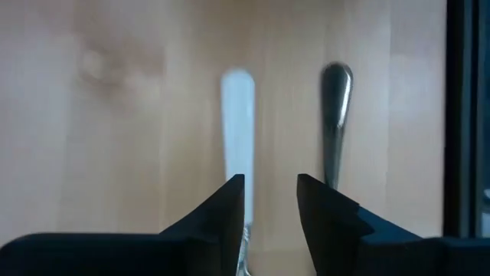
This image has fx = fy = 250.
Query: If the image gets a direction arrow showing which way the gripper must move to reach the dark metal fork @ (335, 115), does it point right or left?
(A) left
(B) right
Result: (B) right
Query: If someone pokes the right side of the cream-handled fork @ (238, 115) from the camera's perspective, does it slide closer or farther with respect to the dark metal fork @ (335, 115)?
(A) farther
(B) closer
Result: (A) farther
